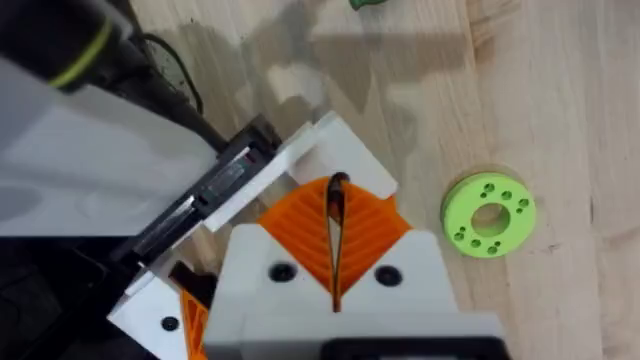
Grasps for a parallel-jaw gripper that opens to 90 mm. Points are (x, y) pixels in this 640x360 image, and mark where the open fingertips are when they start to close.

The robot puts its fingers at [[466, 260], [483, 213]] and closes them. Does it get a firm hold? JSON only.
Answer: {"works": true}

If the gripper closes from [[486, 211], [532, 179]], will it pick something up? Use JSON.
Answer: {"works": true}

